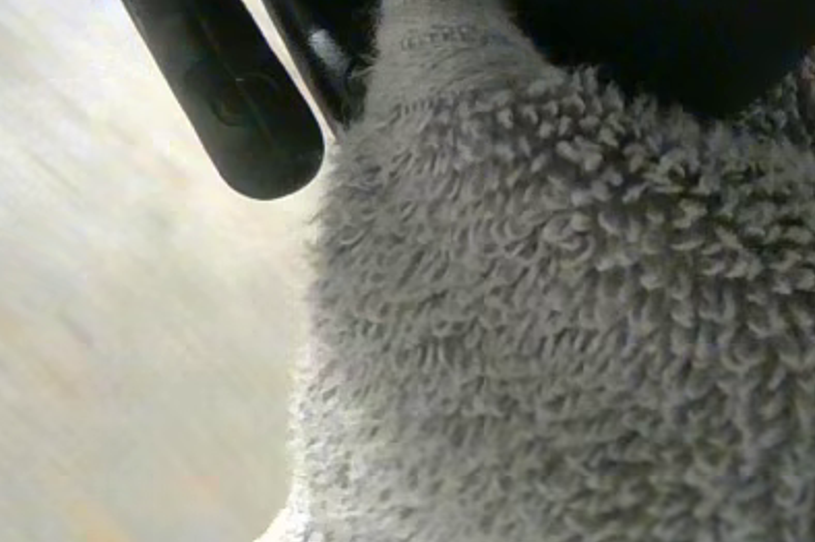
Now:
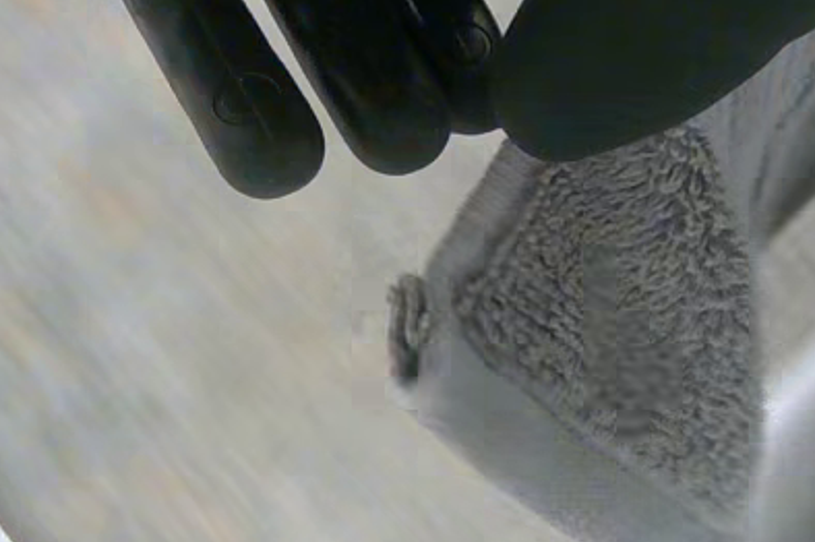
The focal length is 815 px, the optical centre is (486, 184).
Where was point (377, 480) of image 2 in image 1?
out of view
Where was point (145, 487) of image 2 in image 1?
out of view
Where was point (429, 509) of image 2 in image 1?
out of view
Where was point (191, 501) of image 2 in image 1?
out of view
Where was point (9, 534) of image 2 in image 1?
out of view
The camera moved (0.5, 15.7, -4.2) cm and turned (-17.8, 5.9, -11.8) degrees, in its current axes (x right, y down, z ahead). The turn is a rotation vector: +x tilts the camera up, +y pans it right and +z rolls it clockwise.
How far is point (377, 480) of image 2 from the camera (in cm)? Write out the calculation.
Match in image 1: out of view, so can't triangulate
Depth ≈ 56.8 cm
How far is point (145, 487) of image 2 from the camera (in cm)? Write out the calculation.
Match in image 1: out of view, so can't triangulate
Depth ≈ 55.0 cm
